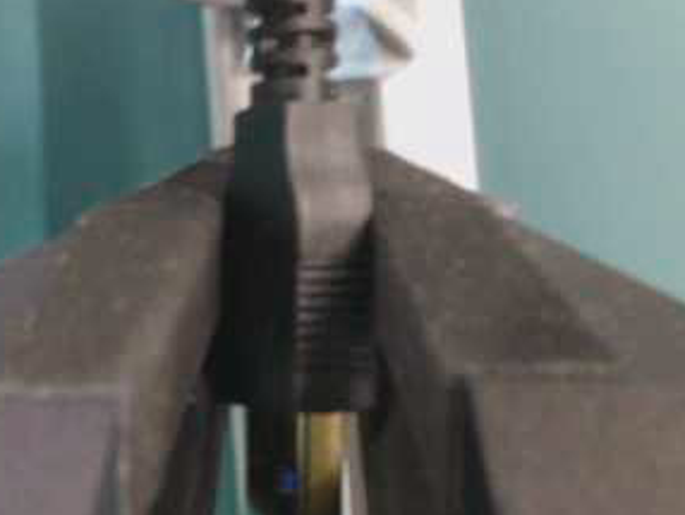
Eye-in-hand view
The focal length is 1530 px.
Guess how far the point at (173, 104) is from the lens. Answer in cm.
19.7 cm
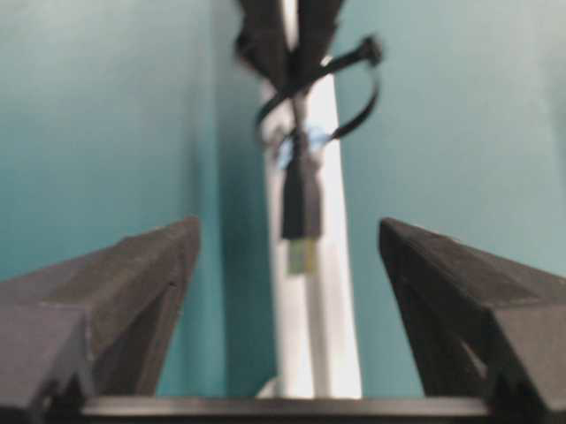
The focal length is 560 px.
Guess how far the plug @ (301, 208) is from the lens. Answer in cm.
18.6 cm
